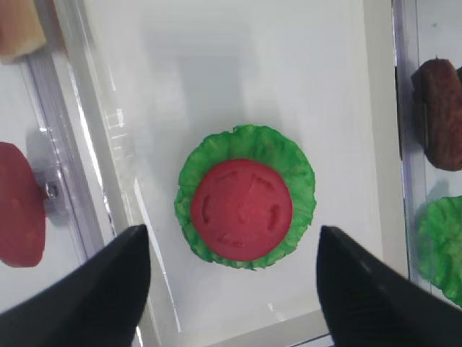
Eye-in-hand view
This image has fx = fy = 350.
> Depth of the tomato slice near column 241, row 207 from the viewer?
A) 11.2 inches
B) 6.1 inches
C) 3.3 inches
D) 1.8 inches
A
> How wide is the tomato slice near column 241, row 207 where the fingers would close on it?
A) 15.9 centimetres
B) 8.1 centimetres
B
